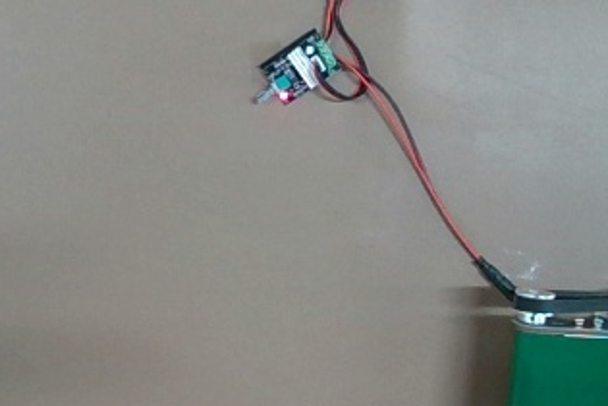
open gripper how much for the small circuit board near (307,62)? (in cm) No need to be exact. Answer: Maybe 3 cm.
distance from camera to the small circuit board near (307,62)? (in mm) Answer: Its depth is about 544 mm.
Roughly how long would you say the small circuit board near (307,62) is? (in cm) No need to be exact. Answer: Looks like 6 cm.
